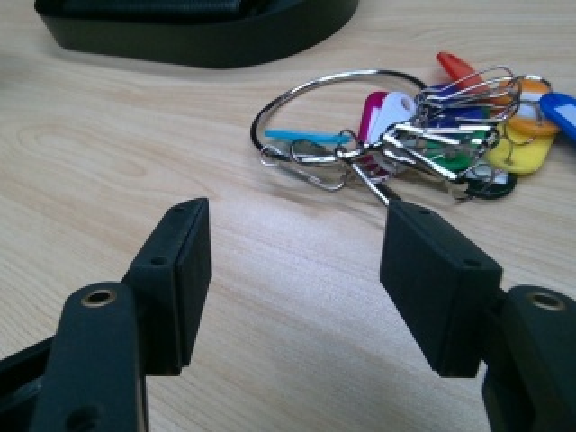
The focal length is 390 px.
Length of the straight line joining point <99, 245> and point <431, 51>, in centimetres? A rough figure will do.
about 21 centimetres
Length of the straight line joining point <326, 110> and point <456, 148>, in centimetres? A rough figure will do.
about 8 centimetres
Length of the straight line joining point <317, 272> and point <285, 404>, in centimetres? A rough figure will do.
about 5 centimetres
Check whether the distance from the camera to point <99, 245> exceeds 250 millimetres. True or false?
false
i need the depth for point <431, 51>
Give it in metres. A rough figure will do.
about 0.23 metres
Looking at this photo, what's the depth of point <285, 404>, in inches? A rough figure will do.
about 5 inches
